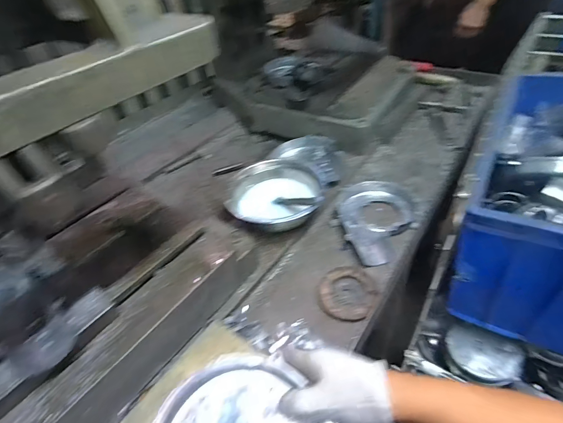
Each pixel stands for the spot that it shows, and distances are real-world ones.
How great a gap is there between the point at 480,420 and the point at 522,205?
1.563ft

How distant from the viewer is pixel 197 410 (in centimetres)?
30.9

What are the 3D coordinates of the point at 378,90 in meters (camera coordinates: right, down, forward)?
(0.268, -0.333, 0.877)

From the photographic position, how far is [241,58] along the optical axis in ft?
3.153

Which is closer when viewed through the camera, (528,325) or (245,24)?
(528,325)

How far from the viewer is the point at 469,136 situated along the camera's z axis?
0.809 metres

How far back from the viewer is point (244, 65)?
0.974 meters

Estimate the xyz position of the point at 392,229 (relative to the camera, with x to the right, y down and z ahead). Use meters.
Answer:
(0.201, 0.033, 0.577)

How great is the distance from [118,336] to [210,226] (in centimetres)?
21.1

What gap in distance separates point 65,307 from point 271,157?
553 mm

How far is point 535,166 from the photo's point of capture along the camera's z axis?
1.833 ft

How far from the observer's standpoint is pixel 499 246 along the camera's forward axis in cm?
49.8

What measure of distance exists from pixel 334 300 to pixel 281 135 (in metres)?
0.507

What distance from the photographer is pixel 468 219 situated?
48.5 cm

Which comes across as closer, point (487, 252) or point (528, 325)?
point (487, 252)

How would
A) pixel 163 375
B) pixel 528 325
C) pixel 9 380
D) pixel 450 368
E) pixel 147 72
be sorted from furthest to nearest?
1. pixel 450 368
2. pixel 528 325
3. pixel 163 375
4. pixel 9 380
5. pixel 147 72

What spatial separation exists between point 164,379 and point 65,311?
0.488ft

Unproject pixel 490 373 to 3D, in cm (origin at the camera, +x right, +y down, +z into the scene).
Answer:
(40.8, 31.6, 62.1)

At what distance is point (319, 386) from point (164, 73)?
31.5 centimetres

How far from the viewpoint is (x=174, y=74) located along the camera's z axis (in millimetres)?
310

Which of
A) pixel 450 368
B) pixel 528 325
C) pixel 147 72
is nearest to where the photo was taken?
pixel 147 72

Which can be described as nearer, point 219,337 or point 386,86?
point 219,337

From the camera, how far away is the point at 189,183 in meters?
0.826
